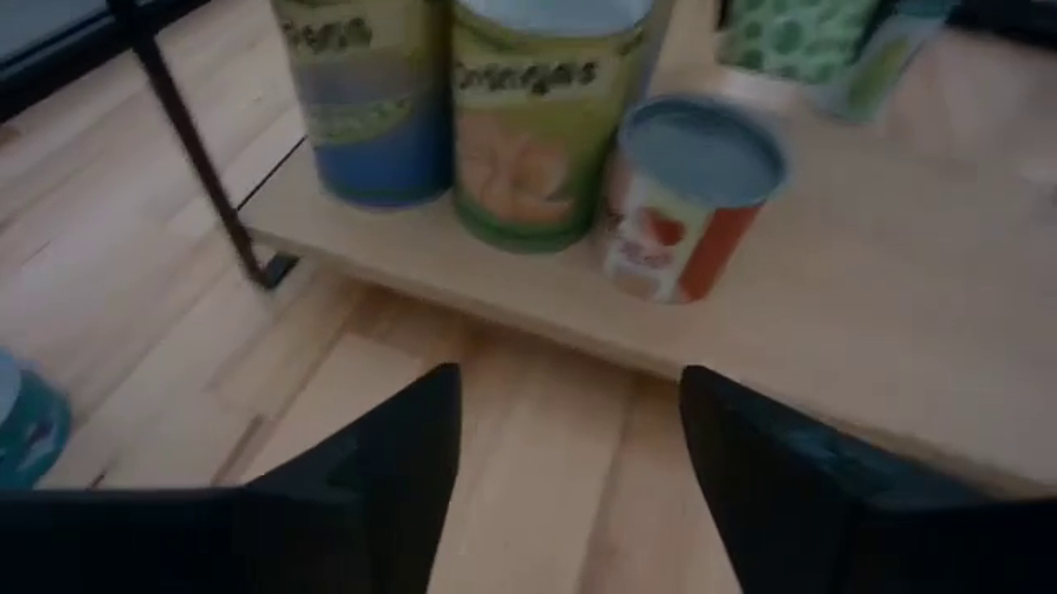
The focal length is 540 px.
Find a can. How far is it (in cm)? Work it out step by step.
Position in the image: (699, 170)
Opposite edges: (614, 279), (735, 107)
Size in pixels = sqrt((735 - 614)^2 + (279 - 107)^2) = 210 px
Actual size: about 8.8 cm
Depth = focal length * actual size / size in pixels = 540 * 8.8 / 210 = 22.6 cm
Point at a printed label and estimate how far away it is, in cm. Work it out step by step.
Position in the image: (497, 81)
Opposite edges: (453, 82), (615, 80)
Size in pixels = sqrt((615 - 453)^2 + (82 - 80)^2) = 162 px
Actual size: about 5.6 cm
Depth = focal length * actual size / size in pixels = 540 * 5.6 / 162 = 18.7 cm
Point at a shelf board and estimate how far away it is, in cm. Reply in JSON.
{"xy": [876, 312], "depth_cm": 24.9}
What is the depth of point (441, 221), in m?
0.242
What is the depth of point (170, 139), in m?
0.315
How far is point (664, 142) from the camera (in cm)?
21.5
